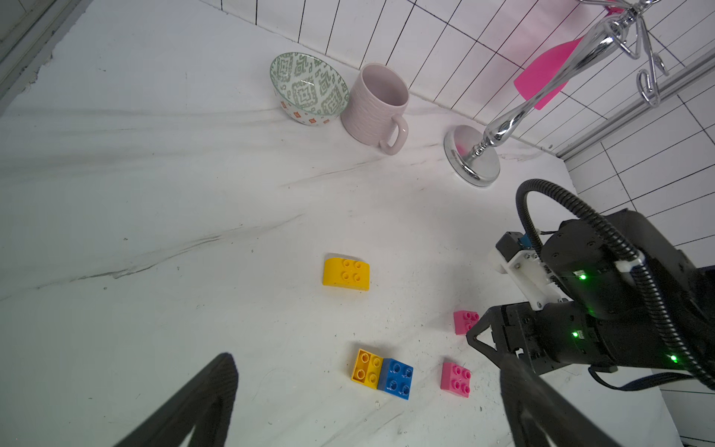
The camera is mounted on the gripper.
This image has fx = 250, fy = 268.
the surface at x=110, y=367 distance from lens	0.214 m.
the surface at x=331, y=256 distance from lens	0.338 m.
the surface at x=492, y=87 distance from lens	0.596 m.
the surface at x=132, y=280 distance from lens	0.241 m.
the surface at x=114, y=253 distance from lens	0.242 m.
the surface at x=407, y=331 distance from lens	0.346 m.
